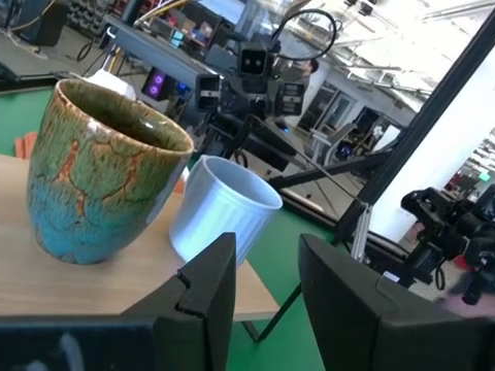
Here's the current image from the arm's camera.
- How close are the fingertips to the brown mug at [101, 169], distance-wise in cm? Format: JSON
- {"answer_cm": 14.8}
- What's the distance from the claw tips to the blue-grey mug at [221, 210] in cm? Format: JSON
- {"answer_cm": 19.6}
